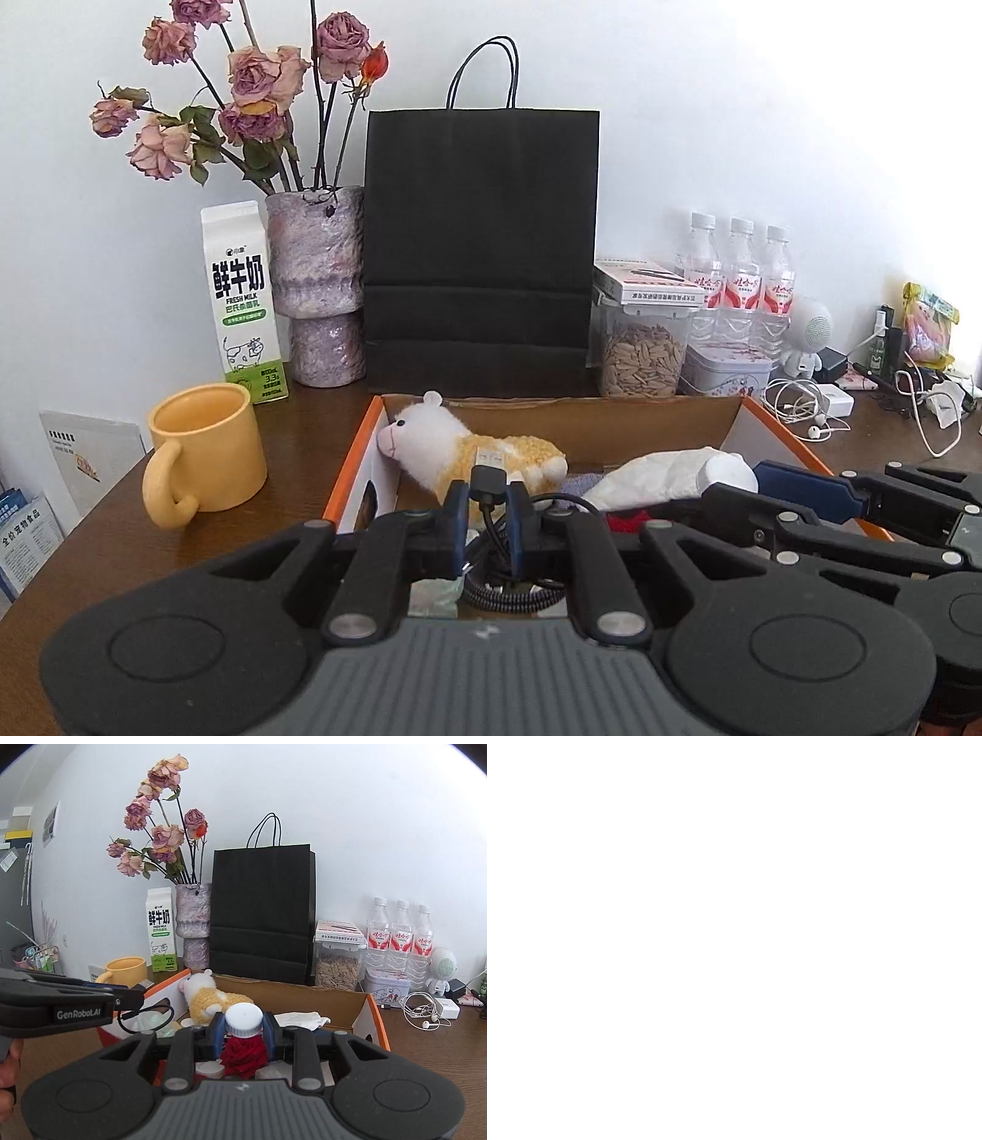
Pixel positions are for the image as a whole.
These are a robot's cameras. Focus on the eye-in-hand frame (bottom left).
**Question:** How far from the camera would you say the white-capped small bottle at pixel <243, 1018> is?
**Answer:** 13.7 cm.

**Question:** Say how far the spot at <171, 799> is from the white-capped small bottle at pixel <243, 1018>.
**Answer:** 45.7 cm.

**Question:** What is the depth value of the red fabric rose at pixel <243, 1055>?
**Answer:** 22.4 cm.

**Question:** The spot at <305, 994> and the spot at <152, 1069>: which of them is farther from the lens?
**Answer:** The spot at <305, 994>.

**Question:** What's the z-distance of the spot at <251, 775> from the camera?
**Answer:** 50.4 cm.

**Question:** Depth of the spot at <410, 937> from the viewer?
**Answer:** 42.5 cm.

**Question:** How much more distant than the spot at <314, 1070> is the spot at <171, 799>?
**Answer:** 29.6 cm.

